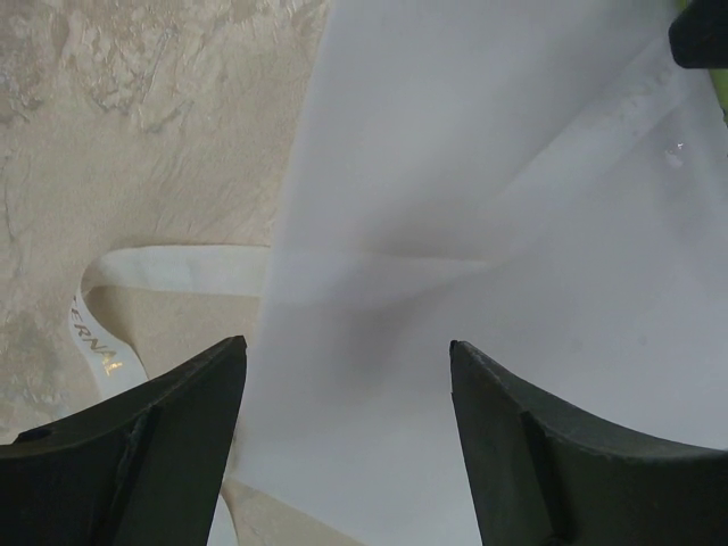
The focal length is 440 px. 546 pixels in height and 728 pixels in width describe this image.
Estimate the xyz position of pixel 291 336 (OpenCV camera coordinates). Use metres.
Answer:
(-0.039, 0.029, 0.216)

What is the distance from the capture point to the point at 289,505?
9.37 inches

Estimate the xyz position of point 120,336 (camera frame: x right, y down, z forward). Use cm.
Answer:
(-13.3, 3.1, 23.2)

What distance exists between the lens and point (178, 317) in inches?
8.85

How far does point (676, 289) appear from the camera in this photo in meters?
0.18

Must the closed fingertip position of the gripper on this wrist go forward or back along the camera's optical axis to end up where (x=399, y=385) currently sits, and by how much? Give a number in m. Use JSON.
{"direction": "forward", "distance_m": 0.064}

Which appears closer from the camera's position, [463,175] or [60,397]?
[463,175]

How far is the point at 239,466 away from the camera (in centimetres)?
23.8

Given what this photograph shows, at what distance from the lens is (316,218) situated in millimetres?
202

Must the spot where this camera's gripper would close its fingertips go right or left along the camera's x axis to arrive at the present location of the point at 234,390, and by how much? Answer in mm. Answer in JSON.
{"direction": "left", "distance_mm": 34}

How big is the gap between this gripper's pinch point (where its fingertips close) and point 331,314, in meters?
0.06

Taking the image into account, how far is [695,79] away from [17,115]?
0.30 m

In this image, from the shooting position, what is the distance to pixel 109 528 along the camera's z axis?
0.230 feet

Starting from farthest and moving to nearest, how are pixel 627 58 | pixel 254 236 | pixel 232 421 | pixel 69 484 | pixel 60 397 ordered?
pixel 60 397 > pixel 254 236 > pixel 627 58 > pixel 232 421 > pixel 69 484

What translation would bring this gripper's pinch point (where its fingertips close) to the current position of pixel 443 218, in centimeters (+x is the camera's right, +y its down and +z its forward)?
(3.9, -4.9, 4.4)

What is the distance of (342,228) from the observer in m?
0.20

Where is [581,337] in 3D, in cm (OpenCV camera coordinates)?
(9.2, 2.6, 19.3)

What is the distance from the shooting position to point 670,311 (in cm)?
18.5

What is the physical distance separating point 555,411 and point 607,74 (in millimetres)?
145

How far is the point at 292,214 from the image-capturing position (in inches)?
8.00

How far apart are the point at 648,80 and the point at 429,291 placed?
0.391ft

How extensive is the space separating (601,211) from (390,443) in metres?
0.14

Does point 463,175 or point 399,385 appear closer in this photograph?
point 463,175

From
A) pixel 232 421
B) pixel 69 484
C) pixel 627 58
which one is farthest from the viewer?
pixel 627 58

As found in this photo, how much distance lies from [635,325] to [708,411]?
0.05m

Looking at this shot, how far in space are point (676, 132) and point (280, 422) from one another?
0.22 metres

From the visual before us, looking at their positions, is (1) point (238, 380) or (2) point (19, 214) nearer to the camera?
(1) point (238, 380)
